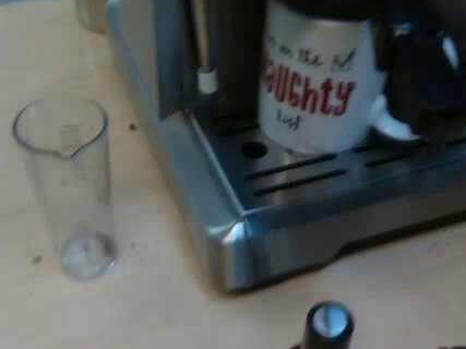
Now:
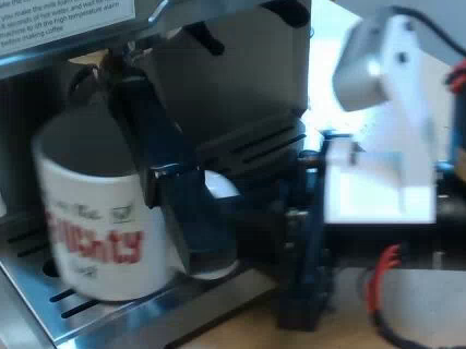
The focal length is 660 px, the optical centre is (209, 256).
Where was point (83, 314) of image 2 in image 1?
[273, 194]
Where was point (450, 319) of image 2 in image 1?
out of view
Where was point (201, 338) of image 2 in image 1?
[378, 249]
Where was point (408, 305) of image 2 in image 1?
out of view
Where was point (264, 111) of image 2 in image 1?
out of view
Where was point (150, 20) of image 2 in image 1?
out of view
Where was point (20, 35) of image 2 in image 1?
out of view
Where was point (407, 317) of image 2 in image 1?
out of view
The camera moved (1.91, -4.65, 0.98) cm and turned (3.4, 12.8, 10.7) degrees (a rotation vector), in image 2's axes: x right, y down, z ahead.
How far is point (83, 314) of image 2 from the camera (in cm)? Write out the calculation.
Match in image 1: (273, 194)
Lens distortion: small
Corrected for the turn = (273, 194) rotated by (-3.4, -12.8, -10.7) degrees = (117, 236)
Parallax in y = 236 - 314 = -78 px
Pixels from centre = 236 - 256 = -20 px
Depth = (focal length · move down - pixels from centre · move ahead) / parallax = (660 · (-4.65) - (-20) · 0.98) / (-78) = (-3069 - (-19.6)) / (-78) = -3049.4 / (-78) = 39.1 cm
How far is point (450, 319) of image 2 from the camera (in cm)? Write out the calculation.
Match in image 1: out of view, so can't triangulate
Depth ≈ 48.5 cm
